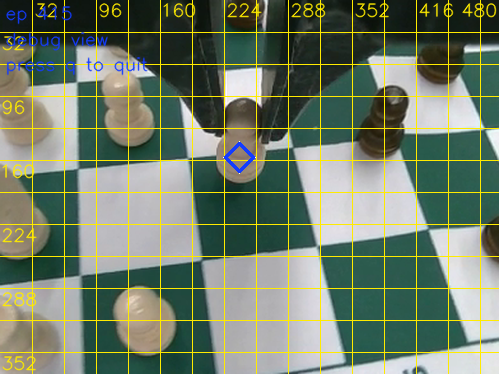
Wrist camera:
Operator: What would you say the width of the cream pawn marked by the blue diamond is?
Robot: 1.3cm.
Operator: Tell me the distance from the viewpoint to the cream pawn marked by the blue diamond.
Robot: 15.4cm.
